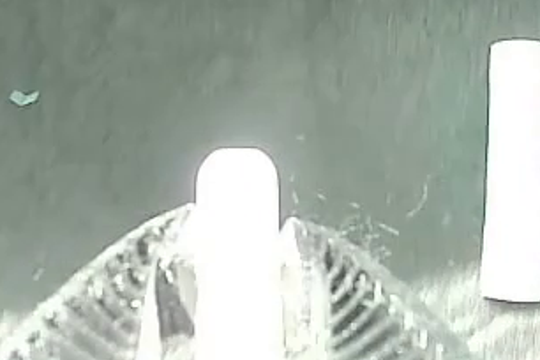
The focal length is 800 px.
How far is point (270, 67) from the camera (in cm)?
29.2
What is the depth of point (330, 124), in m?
0.290
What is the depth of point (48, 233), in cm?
28.6
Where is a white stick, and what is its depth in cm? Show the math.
Pixel: (512, 267)
Endpoints: (513, 300), (517, 39)
Size in the image = √((517 − 513)² + (300 − 39)²) = 261 px
Real size ≈ 9.3 cm
Depth = focal length × real size ÷ size in the image = 800 × 9.3 ÷ 261 = 28.5 cm
